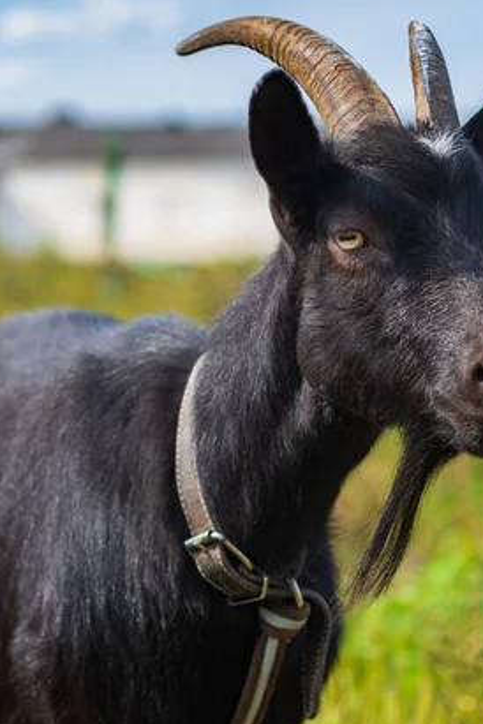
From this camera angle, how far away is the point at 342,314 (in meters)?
2.66

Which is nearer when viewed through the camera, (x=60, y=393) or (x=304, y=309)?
(x=304, y=309)

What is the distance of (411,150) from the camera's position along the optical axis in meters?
2.70

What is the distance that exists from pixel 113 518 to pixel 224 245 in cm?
1001

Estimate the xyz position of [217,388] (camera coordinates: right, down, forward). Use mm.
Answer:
(-52, 58, 2947)

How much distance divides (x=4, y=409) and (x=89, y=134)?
28.9 m

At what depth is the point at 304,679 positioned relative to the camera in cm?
310

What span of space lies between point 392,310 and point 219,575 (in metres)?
0.69

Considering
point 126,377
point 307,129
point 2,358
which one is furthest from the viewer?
point 2,358

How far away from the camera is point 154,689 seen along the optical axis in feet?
9.71

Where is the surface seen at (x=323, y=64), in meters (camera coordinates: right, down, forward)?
(0.17, -0.62, 2.81)

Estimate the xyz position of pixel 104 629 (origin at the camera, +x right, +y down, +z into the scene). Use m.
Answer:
(-0.30, 0.59, 2.98)

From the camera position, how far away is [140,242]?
43.0ft

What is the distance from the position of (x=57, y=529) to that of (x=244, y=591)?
1.70 ft

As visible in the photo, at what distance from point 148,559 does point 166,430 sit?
29 centimetres

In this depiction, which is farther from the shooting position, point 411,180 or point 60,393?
point 60,393

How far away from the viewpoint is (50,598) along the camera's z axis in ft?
10.1

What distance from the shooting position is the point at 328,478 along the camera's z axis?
288cm

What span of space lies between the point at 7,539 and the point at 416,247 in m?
1.37

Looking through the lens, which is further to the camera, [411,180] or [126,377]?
[126,377]

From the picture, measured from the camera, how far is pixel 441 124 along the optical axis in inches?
115

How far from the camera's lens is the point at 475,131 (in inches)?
117

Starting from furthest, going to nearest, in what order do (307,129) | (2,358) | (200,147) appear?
1. (200,147)
2. (2,358)
3. (307,129)
